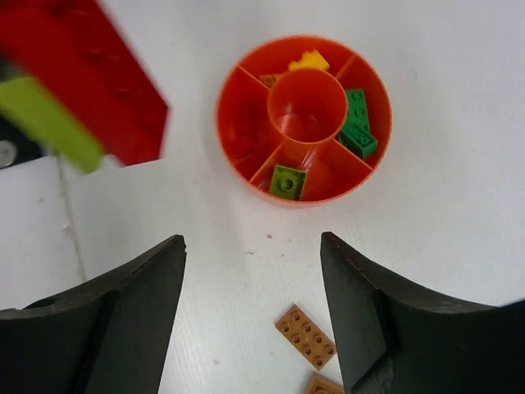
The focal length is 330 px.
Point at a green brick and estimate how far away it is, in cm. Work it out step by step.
Pixel: (289, 180)
Opposite edges: (271, 179), (303, 187)
Apparent size = sqrt((303 - 271)^2 + (187 - 179)^2) = 33 px
True size ≈ 3.1 cm
Distance from the camera = focal length * true size / apparent size = 330 * 3.1 / 33 = 31.0 cm
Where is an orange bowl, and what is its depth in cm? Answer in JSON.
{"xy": [259, 126], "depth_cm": 33.1}
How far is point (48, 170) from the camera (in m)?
0.363
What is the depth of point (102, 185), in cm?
36.2
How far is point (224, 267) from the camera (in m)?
0.351
